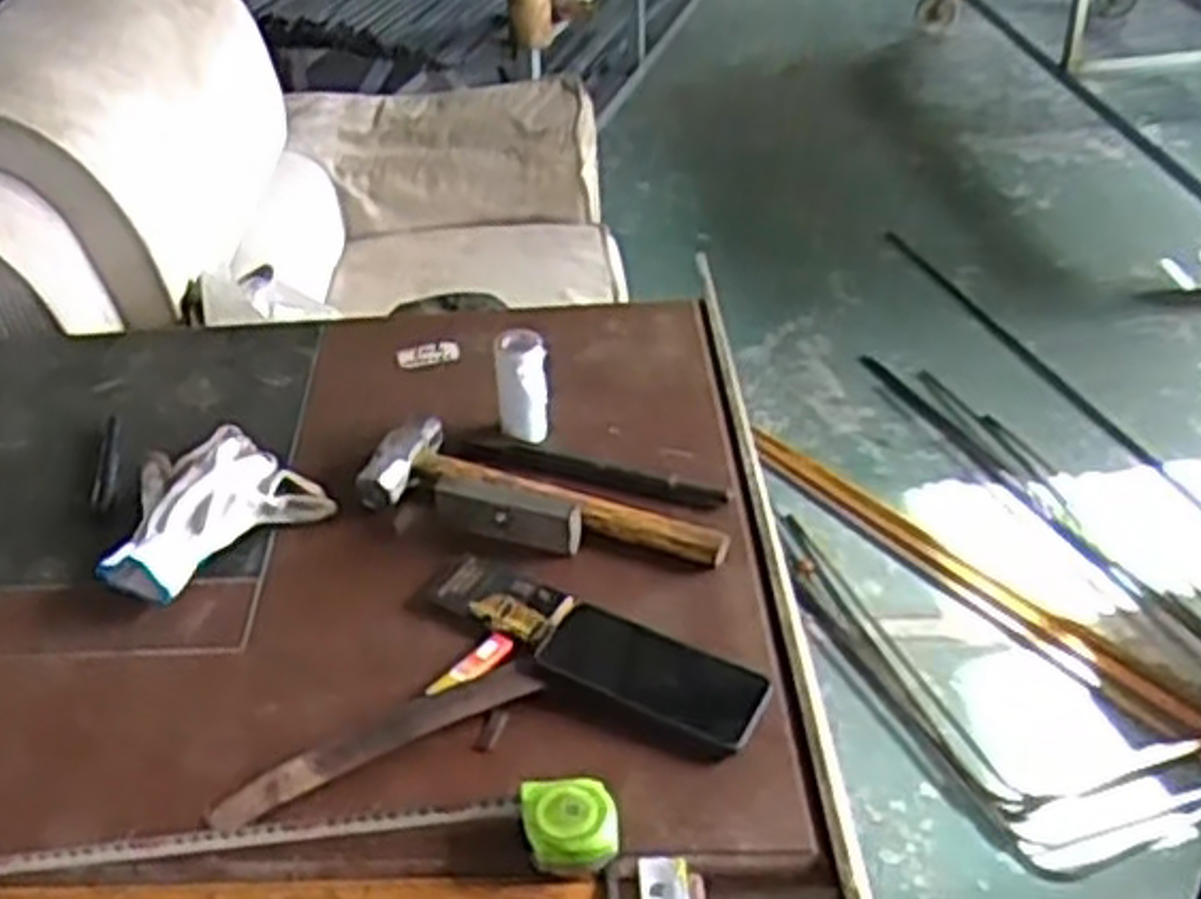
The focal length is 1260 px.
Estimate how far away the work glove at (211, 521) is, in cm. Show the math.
Edges: (99, 579), (298, 472)
Real span ≈ 19.3 cm
Span in pixels = √((298 − 99)² + (579 − 472)²) = 226 px
Depth = focal length × real span ÷ span in pixels = 1260 × 19.3 ÷ 226 = 107.6 cm
